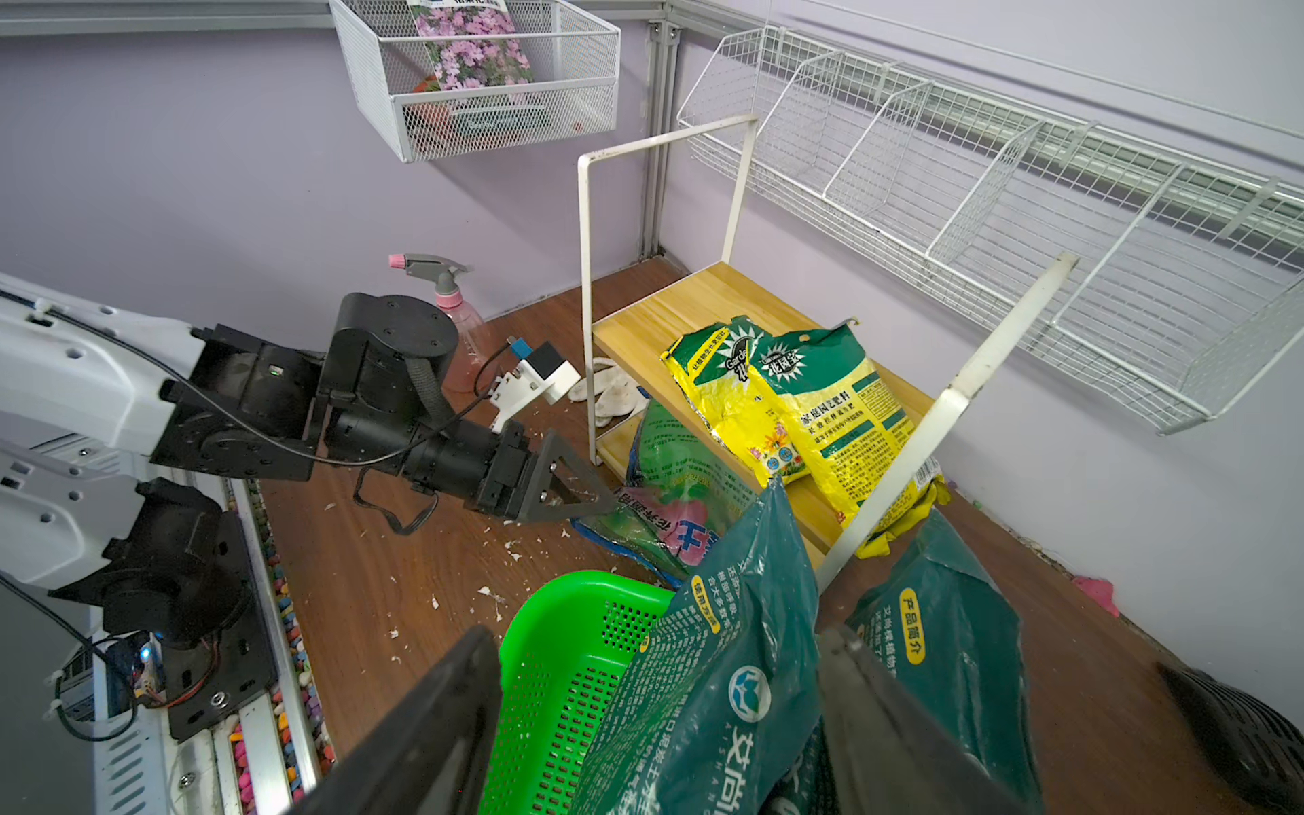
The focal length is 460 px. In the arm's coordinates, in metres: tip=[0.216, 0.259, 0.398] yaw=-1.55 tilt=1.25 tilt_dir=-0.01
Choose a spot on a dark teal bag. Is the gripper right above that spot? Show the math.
Dark teal bag: pixel (712, 692)
Spot straight below the gripper: (622, 770)
Gap right in the picture ≈ 0.035 m
Gap up in the picture ≈ 0.022 m
Picture right, in the arm's axes = (cos(yaw), sin(yaw)) = (cos(-1.55), sin(-1.55)) = (0.021, -1.000)
Picture up, in the arm's axes = (-sin(yaw), cos(yaw)) = (1.000, 0.021)
Move = gap right · picture right + gap up · picture up = 0.035 · (0.021, -1.000) + 0.022 · (1.000, 0.021) = (0.023, -0.035) m
New position = tip + move = (0.216, 0.259) + (0.023, -0.035) = (0.239, 0.224) m
Length of the move = √(0.023² + (-0.035)²) = 0.042 m
Lined up (within 0.02 m)? 0.042 ≥ 0.02, so no
